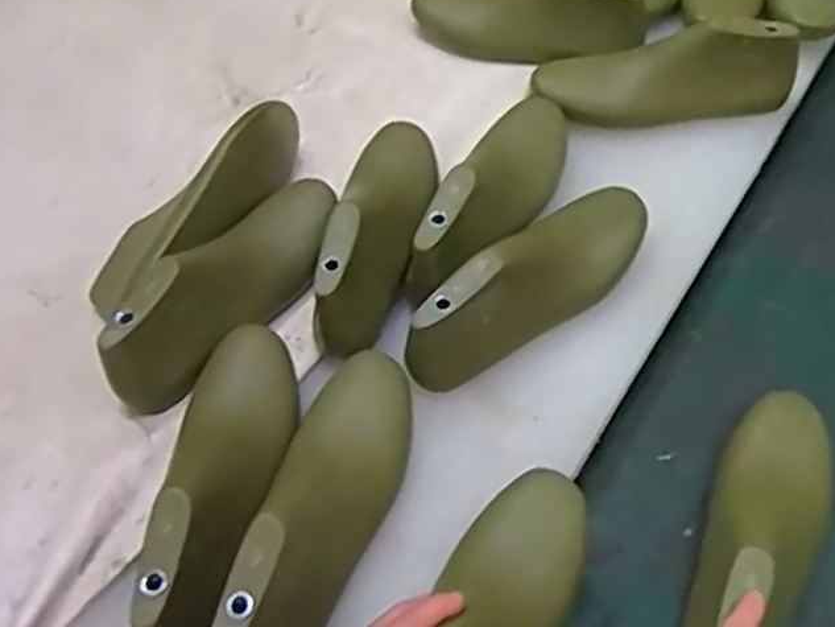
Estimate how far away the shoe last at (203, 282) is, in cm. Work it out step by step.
Opposite edges: (109, 383), (331, 189)
Physical span ≈ 24.9 cm
Span in the image = √((331 - 109)² + (383 - 189)²) = 295 px
Focal length ≈ 860 px
Depth = focal length · physical span / span in the image = 860 · 24.9 / 295 = 72.6 cm
